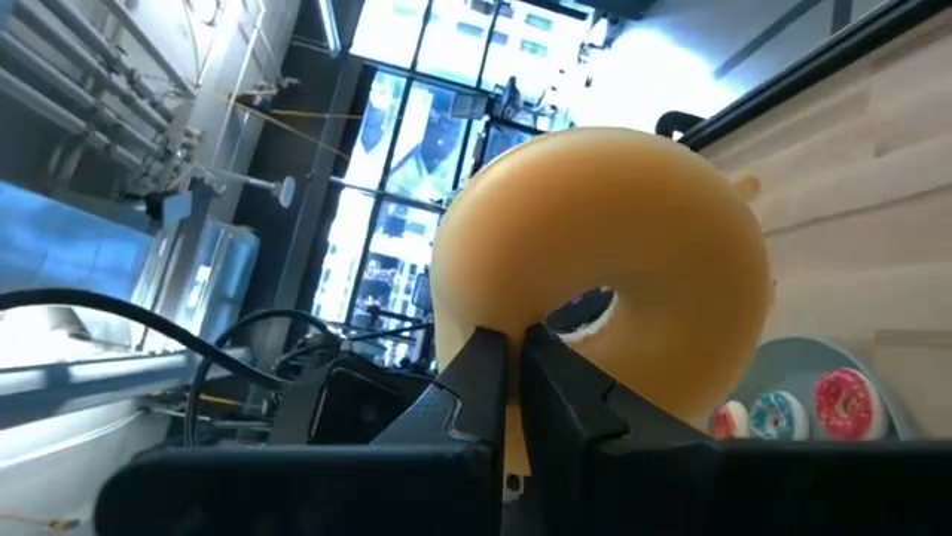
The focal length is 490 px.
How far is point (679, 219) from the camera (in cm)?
10.2
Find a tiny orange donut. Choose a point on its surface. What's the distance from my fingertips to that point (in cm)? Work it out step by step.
Where the fingertips would meet: at (520, 350), depth ≈ 10.9 cm
Tiny orange donut: at (600, 209), depth ≈ 10.1 cm
Forward = object depth − fingertip depth = 10.1 − 10.9 = -0.8 cm
Right of the fingertips ≈ 1.6 cm
Down from the fingertips ≈ -3.1 cm
Distance = √(forward² + right² + down²) = √((-0.8)² + 1.6² + (-3.1)²) = 3.6 cm
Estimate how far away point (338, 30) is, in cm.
433.3
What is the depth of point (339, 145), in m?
4.259
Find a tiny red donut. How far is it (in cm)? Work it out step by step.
Position in the image: (851, 411)
Opposite edges: (816, 412), (879, 399)
Span in the image = √((879 − 816)² + (412 − 399)²) = 64 px
Actual span ≈ 3.9 cm
Depth = focal length × actual span ÷ span in the image = 490 × 3.9 ÷ 64 = 29.9 cm
